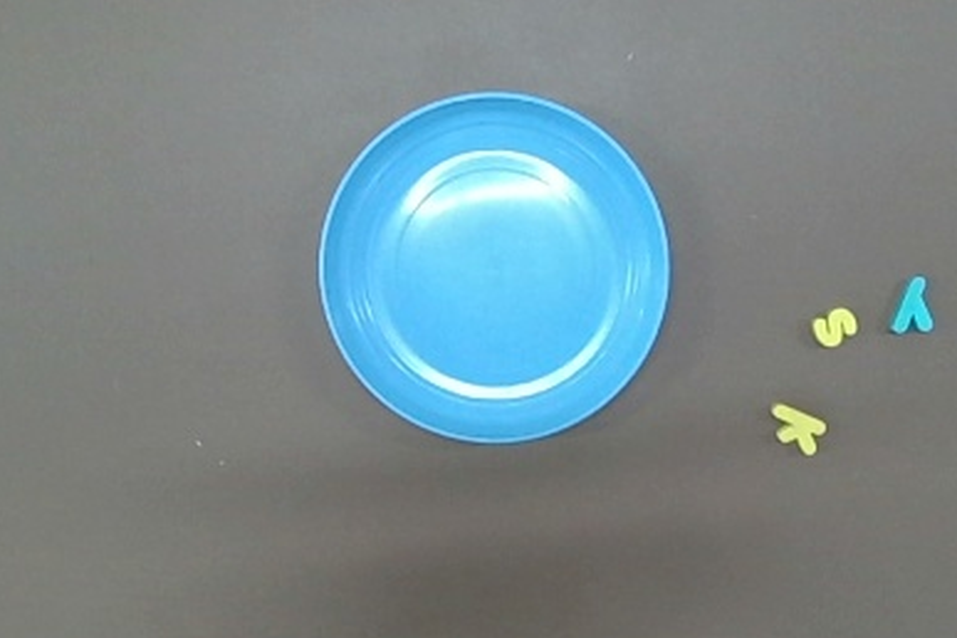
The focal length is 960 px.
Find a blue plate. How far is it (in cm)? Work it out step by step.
Location: (495, 250)
Edges: (320, 268), (668, 268)
Span in pixels = 668 - 320 = 348 px
Physical span ~ 19.7 cm
Distance = focal length * physical span / span in pixels = 960 * 19.7 / 348 = 54.3 cm
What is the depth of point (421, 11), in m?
0.547
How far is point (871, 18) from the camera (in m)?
0.545
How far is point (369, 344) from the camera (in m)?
0.555
